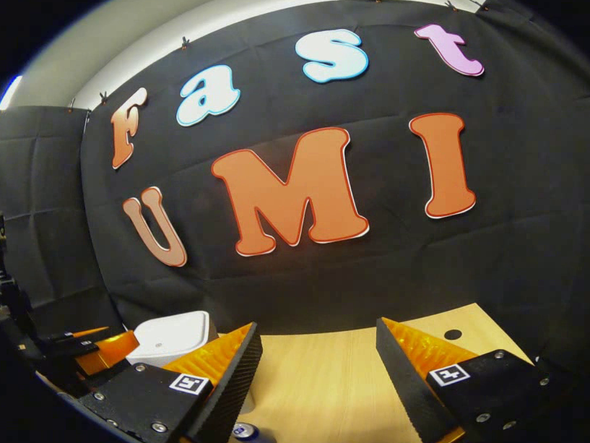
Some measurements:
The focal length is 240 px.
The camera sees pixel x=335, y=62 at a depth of 47.5cm.
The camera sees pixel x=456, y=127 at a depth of 43.9cm.
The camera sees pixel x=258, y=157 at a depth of 51.5cm.
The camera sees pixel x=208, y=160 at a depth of 53.7cm.
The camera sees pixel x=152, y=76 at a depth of 53.9cm.
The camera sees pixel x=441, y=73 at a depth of 42.9cm.
